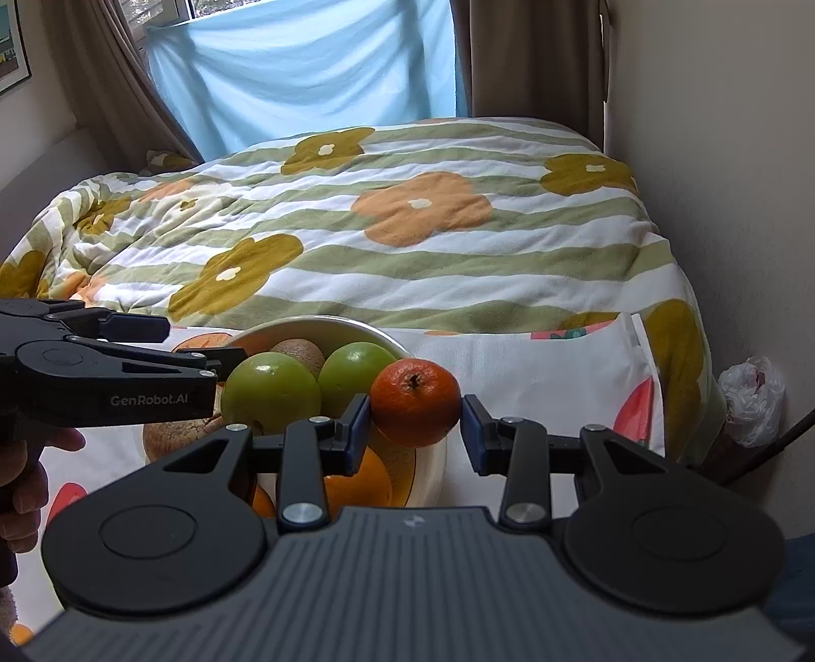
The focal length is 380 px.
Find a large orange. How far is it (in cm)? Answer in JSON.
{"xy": [414, 396], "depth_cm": 12.9}
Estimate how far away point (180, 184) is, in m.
1.048
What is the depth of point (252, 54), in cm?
116.0
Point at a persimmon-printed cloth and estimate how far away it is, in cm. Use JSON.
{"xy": [465, 226], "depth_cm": 70.2}
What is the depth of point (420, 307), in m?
0.570
